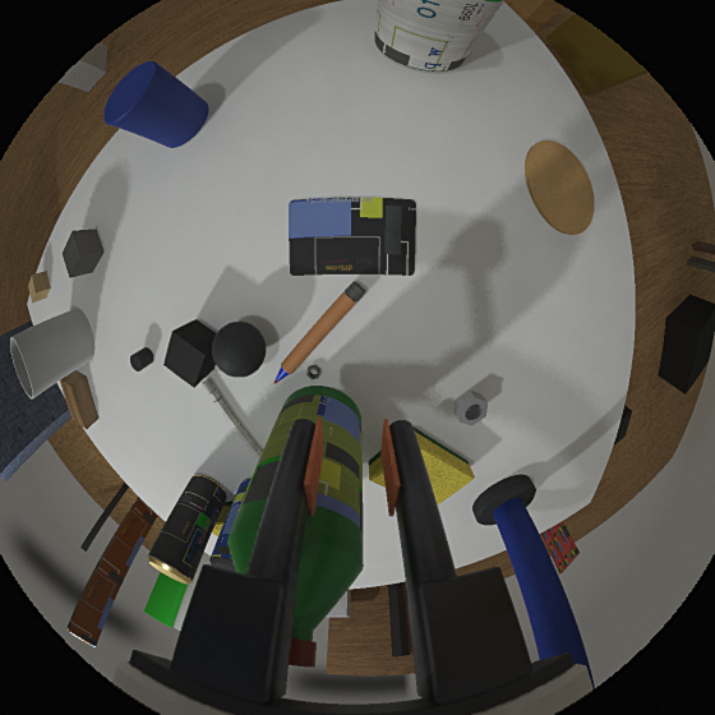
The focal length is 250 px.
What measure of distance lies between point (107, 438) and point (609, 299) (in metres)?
0.681

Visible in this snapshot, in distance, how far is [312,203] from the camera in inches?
5.76

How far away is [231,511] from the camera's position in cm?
20.1

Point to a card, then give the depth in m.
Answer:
[353, 236], 0.156 m

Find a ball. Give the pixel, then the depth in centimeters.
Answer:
(239, 349), 14.8 centimeters

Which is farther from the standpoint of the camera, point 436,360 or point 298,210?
point 436,360

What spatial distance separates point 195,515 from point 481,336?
330mm

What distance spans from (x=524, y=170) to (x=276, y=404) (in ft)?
0.928

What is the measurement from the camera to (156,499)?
294mm

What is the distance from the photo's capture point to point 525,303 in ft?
0.561

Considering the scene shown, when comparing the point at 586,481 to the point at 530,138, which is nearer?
the point at 530,138

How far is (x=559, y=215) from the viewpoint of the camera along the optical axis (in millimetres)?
137

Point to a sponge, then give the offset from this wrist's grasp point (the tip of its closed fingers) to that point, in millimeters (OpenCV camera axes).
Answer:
[438,467], offset (74, 57, 75)

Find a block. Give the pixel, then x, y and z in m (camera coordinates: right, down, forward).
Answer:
(190, 353), at (-0.118, -0.003, 0.153)

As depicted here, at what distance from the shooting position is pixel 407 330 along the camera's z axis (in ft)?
0.595

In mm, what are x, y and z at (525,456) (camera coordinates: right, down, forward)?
(198, 116, 237)

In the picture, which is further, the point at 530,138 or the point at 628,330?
the point at 628,330

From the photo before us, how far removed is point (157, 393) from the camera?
0.206 m

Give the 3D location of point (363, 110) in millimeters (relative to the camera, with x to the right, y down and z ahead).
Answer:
(4, -173, 118)

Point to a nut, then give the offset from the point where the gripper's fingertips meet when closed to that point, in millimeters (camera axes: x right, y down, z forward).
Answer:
(313, 376), offset (-31, -26, 65)

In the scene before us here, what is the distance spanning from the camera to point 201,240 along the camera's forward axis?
153 millimetres

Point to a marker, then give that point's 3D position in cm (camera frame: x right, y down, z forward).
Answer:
[321, 330], at (-2.5, -1.9, 16.9)
